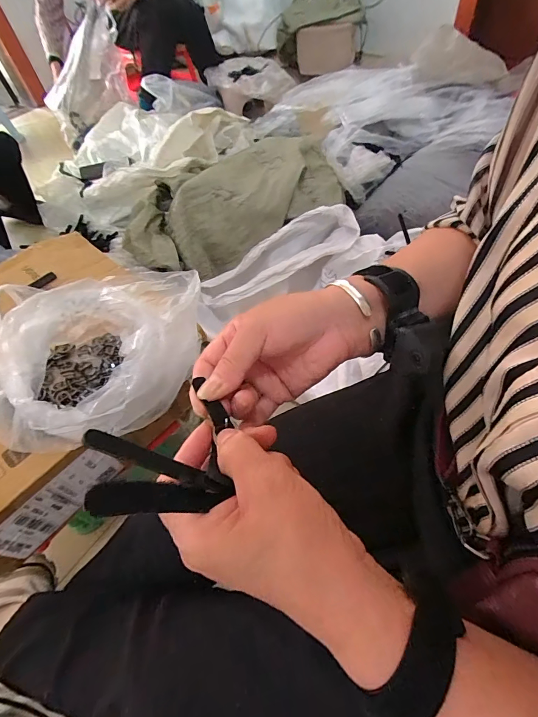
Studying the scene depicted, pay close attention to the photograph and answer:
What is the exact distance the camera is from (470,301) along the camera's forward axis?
23.2cm

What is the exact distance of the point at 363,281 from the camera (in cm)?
27.3

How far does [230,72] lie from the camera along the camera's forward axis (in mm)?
1318

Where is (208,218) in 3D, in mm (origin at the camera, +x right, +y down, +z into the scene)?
(-139, -334, 833)

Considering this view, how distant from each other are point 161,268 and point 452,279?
0.689 metres

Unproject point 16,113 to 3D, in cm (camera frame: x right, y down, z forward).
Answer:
(-107.6, -106.2, 152.8)

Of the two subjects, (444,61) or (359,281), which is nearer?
(359,281)

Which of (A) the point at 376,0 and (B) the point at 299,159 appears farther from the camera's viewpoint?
(A) the point at 376,0

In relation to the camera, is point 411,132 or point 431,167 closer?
point 431,167

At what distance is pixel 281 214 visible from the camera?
0.841m

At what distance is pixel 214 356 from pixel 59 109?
150.5cm

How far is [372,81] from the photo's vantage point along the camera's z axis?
3.639 feet

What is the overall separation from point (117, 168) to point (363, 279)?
0.948 m

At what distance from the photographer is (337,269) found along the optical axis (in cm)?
88.3

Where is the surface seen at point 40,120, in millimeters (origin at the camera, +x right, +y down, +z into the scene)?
(-1005, -1066, 1578)

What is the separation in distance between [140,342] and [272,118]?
3.787 ft

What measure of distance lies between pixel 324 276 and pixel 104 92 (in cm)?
114.7

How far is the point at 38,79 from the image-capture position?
143.7 centimetres

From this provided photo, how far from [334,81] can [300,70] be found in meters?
0.396

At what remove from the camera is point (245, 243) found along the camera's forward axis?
0.857 meters

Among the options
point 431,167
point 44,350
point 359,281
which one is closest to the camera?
point 359,281

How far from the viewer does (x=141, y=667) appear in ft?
1.197

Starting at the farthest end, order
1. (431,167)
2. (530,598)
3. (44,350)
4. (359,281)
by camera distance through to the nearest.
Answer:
(431,167), (44,350), (359,281), (530,598)
